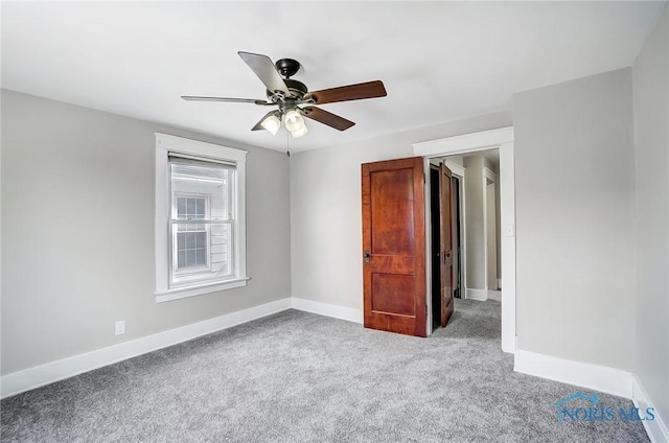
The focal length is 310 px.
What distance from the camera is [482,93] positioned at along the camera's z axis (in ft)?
8.77

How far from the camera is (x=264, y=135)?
3838 mm

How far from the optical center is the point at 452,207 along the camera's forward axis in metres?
4.52

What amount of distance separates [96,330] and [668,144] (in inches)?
174

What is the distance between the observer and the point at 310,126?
11.5 ft

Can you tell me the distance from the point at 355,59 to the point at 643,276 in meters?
2.41

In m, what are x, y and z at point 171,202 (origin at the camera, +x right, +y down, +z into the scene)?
(-1.84, -0.22, 3.47)

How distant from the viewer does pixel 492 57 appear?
210 cm

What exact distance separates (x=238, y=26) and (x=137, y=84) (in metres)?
1.22

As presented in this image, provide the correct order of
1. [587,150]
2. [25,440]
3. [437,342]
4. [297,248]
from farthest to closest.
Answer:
[297,248]
[437,342]
[587,150]
[25,440]

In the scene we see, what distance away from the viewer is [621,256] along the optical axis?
2.27 metres

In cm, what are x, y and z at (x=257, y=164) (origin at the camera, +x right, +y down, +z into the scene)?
(-109, -81, 436)

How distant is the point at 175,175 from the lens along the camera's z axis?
354cm

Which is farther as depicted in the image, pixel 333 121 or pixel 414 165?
pixel 414 165

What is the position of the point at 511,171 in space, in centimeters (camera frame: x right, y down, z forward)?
(174, -49, 302)

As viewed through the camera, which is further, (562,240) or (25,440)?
(562,240)

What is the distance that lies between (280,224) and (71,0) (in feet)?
11.2

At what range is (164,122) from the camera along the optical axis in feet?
10.9

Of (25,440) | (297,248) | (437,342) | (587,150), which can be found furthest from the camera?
(297,248)

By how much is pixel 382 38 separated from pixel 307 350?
2.82 m

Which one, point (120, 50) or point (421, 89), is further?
point (421, 89)

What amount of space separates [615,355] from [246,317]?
3.78 meters

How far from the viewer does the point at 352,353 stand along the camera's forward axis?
307cm
